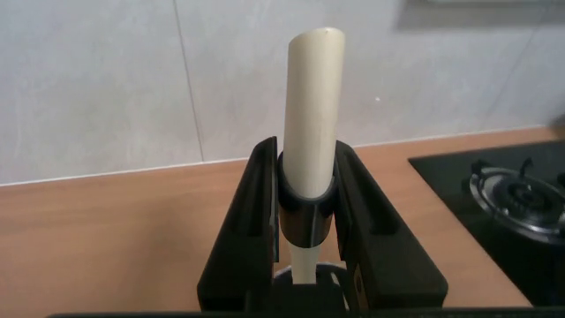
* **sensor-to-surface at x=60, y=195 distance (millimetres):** 570
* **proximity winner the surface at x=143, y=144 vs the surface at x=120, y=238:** surface at x=120, y=238
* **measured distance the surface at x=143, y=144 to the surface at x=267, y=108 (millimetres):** 295
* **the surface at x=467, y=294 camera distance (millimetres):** 434
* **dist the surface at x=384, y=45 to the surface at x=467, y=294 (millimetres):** 500
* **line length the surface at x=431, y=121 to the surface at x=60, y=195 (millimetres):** 930
